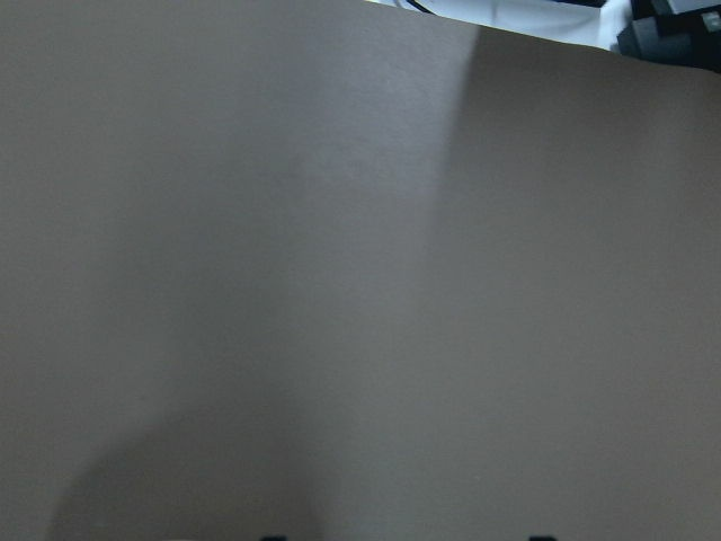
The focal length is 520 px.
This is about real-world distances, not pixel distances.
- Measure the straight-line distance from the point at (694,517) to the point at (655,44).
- approx. 15.2 in
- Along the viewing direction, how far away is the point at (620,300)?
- approx. 16.4 in
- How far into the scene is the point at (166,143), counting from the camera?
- approx. 16.1 in
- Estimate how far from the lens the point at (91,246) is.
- approx. 15.6 in
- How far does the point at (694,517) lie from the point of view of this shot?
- approx. 15.9 in
